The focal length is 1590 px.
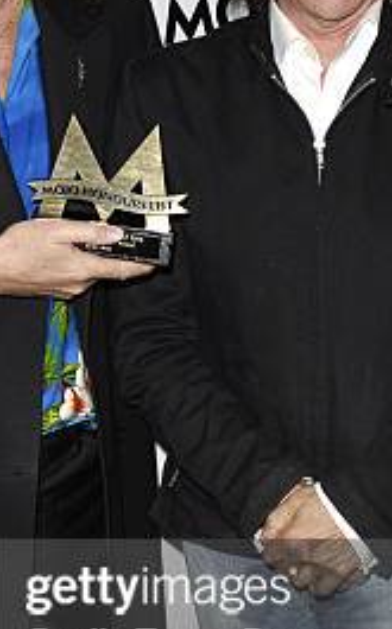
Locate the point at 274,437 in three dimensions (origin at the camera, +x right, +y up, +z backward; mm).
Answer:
(99, -157, -2022)

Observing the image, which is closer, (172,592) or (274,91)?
(274,91)

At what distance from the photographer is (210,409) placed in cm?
199

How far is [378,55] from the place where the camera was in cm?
203

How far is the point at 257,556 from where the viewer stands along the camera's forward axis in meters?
2.06

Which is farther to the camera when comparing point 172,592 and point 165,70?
point 172,592

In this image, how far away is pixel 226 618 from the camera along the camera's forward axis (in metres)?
2.10

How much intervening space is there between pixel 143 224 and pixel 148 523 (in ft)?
1.79

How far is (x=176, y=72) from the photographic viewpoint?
6.85 ft

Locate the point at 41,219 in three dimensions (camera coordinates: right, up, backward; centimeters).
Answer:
(-18, 11, -185)

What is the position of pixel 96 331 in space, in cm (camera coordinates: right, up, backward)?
(-13, -2, -209)

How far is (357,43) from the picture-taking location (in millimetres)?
2064

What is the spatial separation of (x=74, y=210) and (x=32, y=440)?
0.30m

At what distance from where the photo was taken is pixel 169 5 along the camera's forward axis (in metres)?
2.53

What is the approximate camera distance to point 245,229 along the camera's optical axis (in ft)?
6.61

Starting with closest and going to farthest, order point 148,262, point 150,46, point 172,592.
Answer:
point 148,262 → point 150,46 → point 172,592

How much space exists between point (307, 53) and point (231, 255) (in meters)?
0.28

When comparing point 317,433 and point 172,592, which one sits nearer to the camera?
point 317,433

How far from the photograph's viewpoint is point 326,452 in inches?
78.6

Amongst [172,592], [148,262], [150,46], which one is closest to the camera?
[148,262]

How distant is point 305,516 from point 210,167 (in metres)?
0.46

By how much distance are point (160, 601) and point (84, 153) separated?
0.74 metres

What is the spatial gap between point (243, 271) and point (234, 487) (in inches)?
10.8
